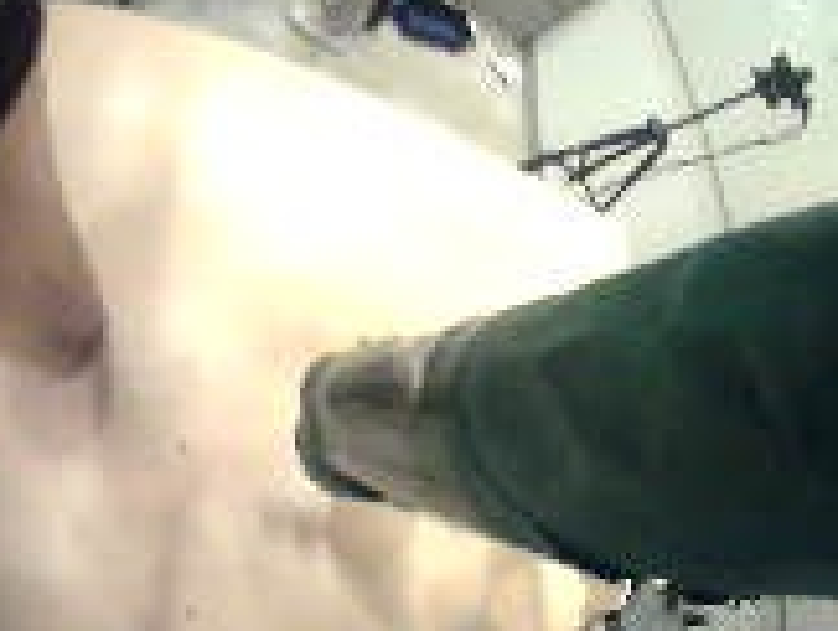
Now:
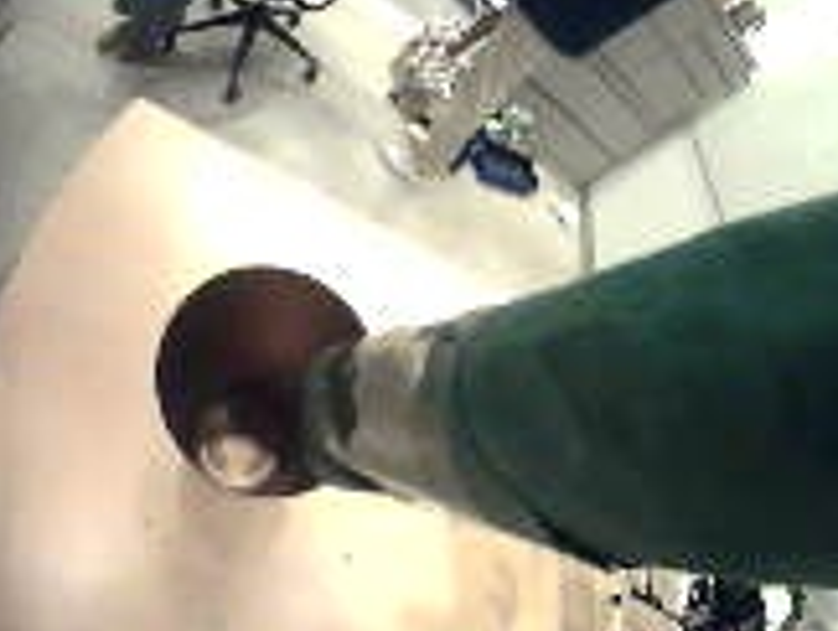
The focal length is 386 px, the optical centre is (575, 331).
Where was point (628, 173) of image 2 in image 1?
[577, 24]
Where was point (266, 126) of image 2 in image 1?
[165, 14]
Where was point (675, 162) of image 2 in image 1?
[629, 10]
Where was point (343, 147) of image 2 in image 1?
[249, 19]
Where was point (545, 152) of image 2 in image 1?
[478, 2]
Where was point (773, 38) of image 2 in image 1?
out of view
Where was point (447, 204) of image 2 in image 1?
[366, 64]
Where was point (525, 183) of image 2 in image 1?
[457, 37]
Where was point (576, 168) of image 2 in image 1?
[517, 20]
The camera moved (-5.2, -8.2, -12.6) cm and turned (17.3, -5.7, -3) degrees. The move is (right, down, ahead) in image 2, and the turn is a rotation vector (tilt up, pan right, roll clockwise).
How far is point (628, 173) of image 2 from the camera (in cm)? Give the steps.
Same point in image 1: (577, 24)
Lens distortion: too large to triangulate
Estimated depth: about 221.5 cm
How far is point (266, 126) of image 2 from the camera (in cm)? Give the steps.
Same point in image 1: (165, 14)
Lens distortion: too large to triangulate
Estimated depth: about 101.8 cm
